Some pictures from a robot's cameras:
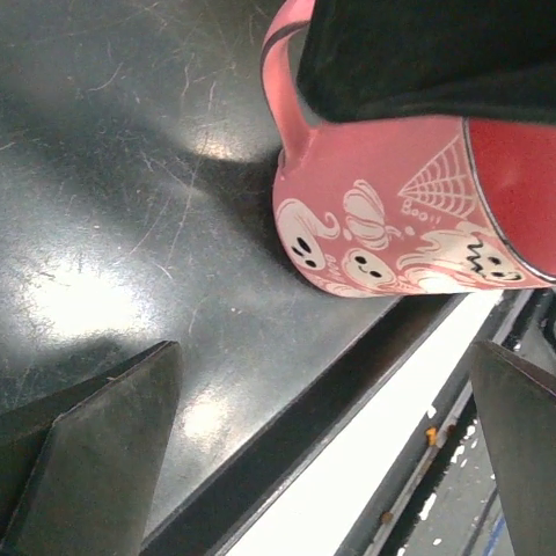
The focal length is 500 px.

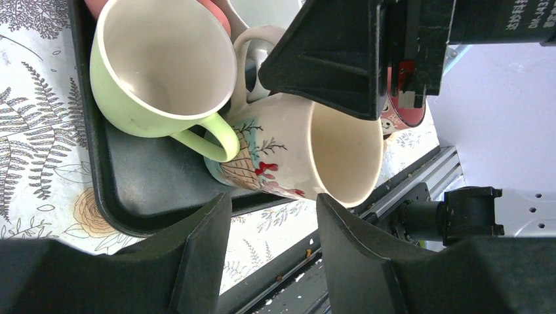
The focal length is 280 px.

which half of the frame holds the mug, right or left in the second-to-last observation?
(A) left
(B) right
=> B
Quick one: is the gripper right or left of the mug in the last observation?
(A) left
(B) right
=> B
